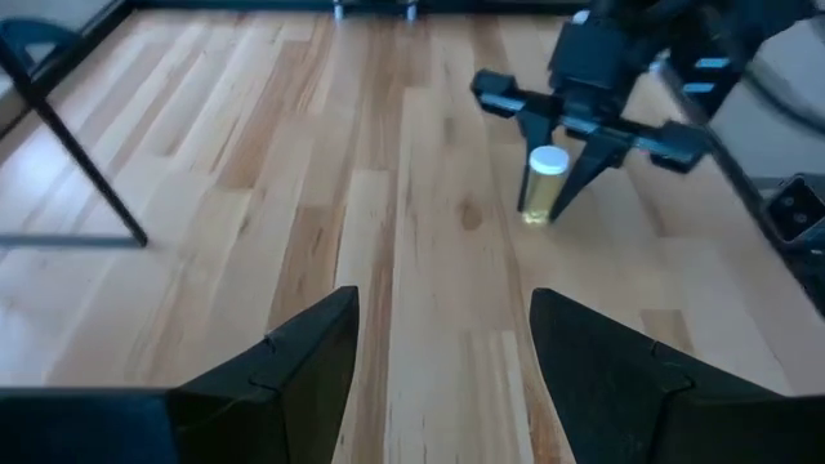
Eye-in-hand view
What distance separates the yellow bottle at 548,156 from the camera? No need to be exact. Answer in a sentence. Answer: I'd say 13 inches.
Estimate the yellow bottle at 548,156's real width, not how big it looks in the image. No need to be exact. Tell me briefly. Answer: Around 1 inch, I'd say.
